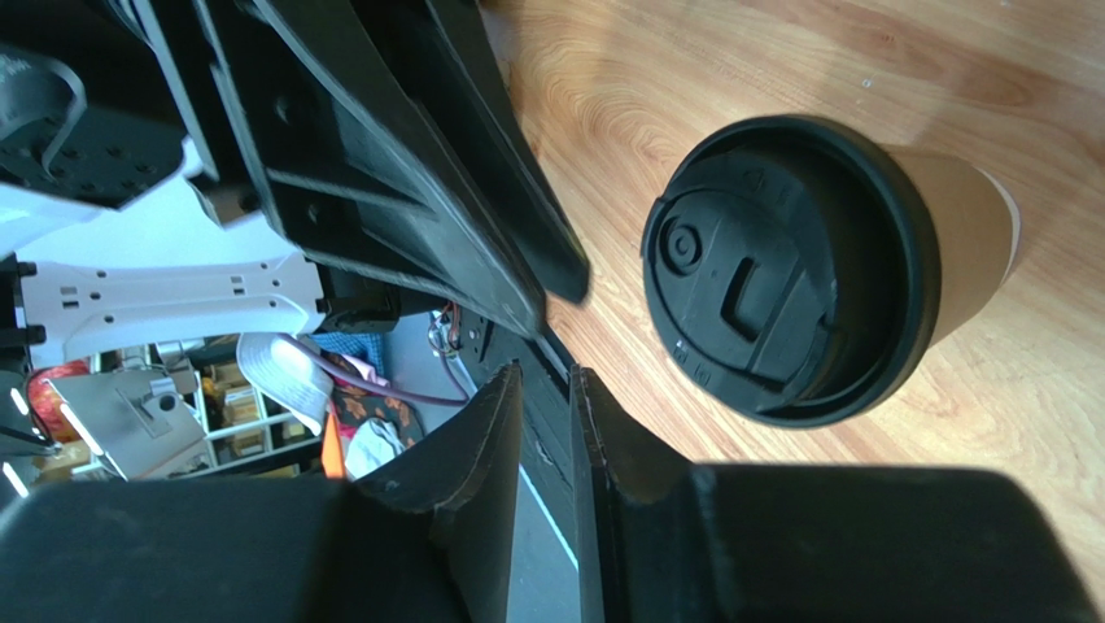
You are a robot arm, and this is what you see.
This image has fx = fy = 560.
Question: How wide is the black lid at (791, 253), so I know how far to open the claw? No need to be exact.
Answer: 8 centimetres.

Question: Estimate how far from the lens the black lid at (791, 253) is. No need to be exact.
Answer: 14 centimetres.

